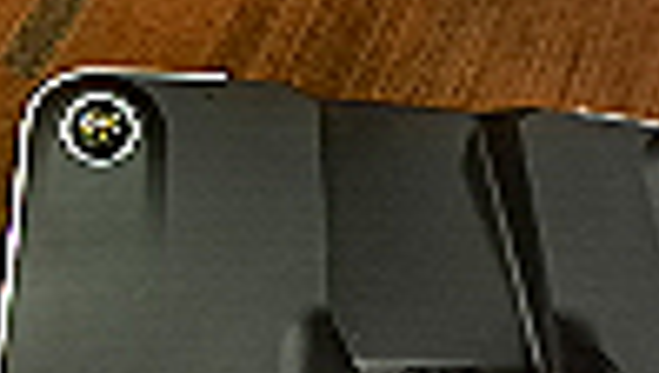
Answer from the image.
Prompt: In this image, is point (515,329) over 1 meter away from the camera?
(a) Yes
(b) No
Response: b

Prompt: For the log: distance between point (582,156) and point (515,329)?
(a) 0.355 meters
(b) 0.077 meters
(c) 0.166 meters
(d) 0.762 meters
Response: c

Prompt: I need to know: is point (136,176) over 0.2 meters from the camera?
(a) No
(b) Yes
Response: b

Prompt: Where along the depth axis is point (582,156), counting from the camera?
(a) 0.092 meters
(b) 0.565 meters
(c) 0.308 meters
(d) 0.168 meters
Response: b

